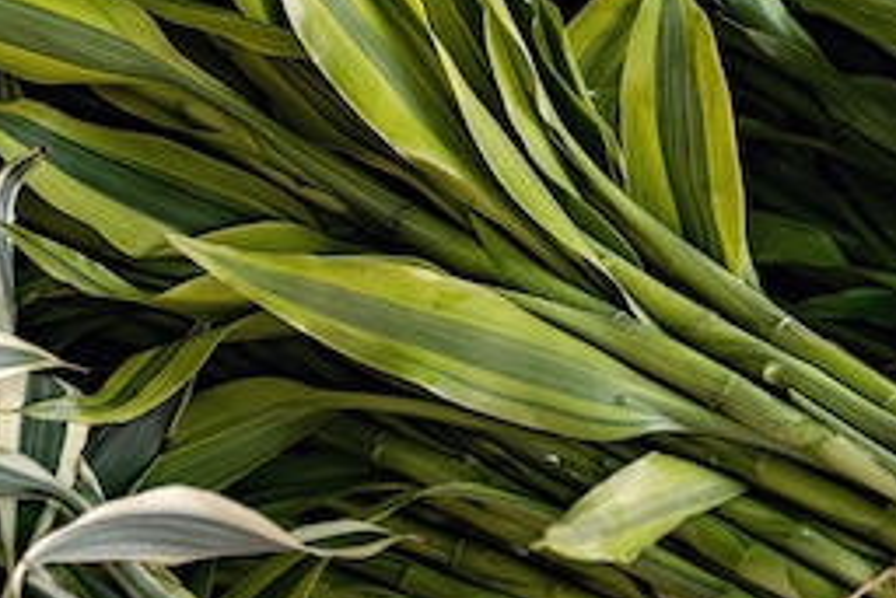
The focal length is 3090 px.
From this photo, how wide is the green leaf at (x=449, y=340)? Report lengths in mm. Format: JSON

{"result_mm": 37}

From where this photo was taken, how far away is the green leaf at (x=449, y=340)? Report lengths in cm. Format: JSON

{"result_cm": 95.7}

